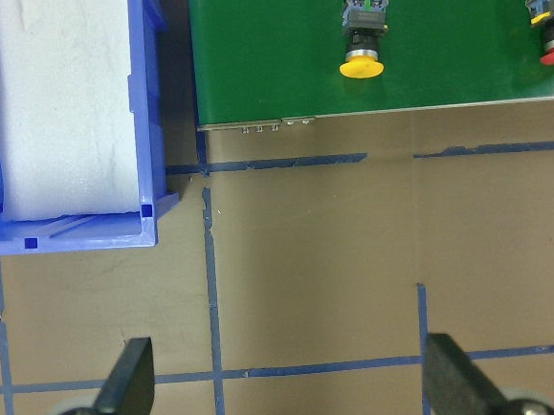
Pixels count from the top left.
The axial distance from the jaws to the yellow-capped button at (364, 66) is 10.3 in.
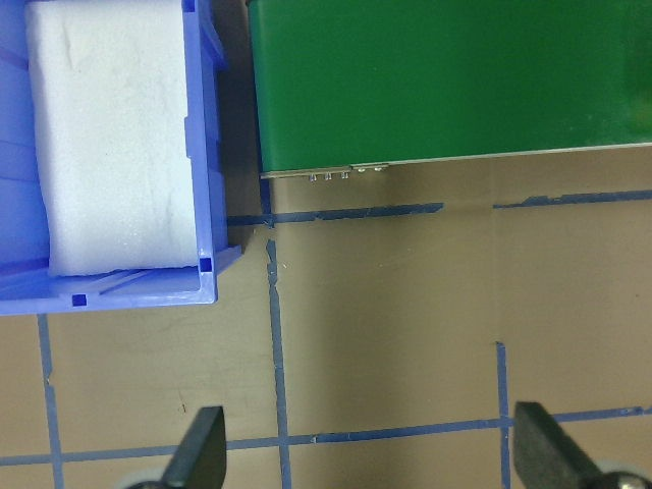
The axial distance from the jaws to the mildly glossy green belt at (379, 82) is 10.8 in.
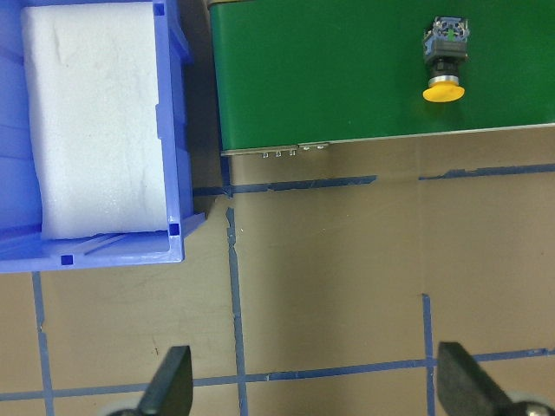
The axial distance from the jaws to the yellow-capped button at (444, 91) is 10.2 in.
